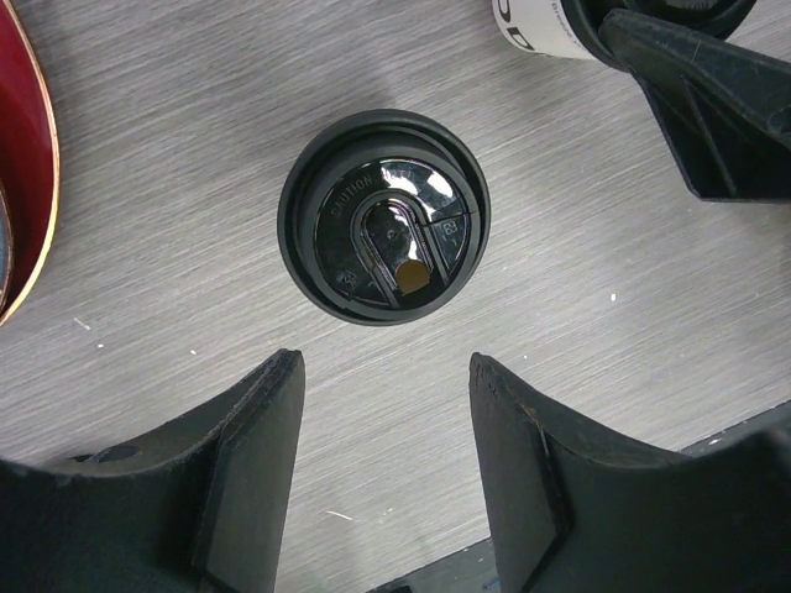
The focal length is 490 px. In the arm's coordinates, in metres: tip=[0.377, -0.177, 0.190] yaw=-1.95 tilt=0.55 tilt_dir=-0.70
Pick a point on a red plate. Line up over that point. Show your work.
Red plate: pixel (29, 136)
Going straight down, the gripper lands at: (363, 300)
Gap right in the picture: about -0.156 m
Gap up in the picture: about 0.061 m
Picture right, in the arm's axes = (cos(yaw), sin(yaw)) = (cos(-1.95), sin(-1.95)) = (-0.370, -0.929)
Picture up, in the arm's axes = (-sin(yaw), cos(yaw)) = (0.929, -0.370)
Move = gap right * picture right + gap up * picture up = -0.156 * (-0.370, -0.929) + 0.061 * (0.929, -0.370) = (0.114, 0.122) m
Target = tip + move = (0.377, -0.177) + (0.114, 0.122) = (0.491, -0.055) m
Distance to move = sqrt(0.114^2 + 0.122^2) = 0.167 m
Lined up before moving (within 0.02 m)? 0.167 >= 0.02, so no
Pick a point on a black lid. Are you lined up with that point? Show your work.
Black lid: pixel (383, 215)
Going straight down, the gripper lands at: (363, 300)
Gap right in the picture: about 0.008 m
Gap up in the picture: about 0.033 m
Picture right, in the arm's axes = (cos(yaw), sin(yaw)) = (cos(-1.95), sin(-1.95)) = (-0.370, -0.929)
Picture up, in the arm's axes = (-sin(yaw), cos(yaw)) = (0.929, -0.370)
Move = gap right * picture right + gap up * picture up = 0.008 * (-0.370, -0.929) + 0.033 * (0.929, -0.370) = (0.028, -0.020) m
Target = tip + move = (0.377, -0.177) + (0.028, -0.020) = (0.405, -0.197) m
Distance to move = sqrt(0.028^2 + (-0.020)^2) = 0.034 m
Lined up (within 0.02 m)? 0.034 >= 0.02, so no
